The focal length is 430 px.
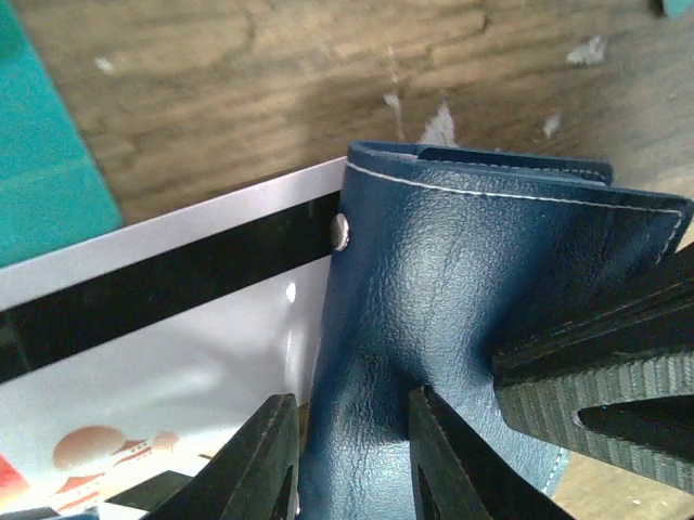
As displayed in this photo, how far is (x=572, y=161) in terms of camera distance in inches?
3.70

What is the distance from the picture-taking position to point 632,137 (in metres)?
0.107

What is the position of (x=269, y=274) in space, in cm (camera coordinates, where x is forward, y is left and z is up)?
(8.5, 1.6, -0.2)

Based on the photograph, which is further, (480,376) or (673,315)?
(480,376)

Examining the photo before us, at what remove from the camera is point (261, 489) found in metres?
0.069

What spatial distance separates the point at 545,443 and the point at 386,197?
0.268 ft

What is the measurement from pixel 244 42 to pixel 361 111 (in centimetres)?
2.3

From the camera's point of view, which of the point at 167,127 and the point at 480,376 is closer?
the point at 167,127

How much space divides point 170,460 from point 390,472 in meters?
0.050

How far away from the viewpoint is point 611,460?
0.081m

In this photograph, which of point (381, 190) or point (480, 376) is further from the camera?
point (480, 376)

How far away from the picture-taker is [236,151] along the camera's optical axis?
2.90 inches

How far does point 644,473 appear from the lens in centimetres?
7.8

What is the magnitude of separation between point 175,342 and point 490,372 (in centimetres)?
6.6

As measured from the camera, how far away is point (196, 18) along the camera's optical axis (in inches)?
2.50

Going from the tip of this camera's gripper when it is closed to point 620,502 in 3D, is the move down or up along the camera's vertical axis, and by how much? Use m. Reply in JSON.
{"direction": "down", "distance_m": 0.081}

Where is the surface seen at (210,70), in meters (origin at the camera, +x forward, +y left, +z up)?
(0.067, 0.022, 0.031)

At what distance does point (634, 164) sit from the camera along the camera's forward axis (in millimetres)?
111

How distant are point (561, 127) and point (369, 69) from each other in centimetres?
5.0

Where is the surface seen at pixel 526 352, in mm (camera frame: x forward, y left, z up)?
(85, -35, -18)

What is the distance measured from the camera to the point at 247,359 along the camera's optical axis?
91 millimetres

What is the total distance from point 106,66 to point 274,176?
0.099ft

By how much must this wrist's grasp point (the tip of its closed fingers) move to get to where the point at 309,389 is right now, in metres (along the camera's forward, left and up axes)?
(0.007, 0.011, 0.005)

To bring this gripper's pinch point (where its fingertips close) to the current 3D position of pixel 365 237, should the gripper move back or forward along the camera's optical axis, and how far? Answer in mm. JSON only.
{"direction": "back", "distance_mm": 19}

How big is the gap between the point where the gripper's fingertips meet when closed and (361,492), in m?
0.019
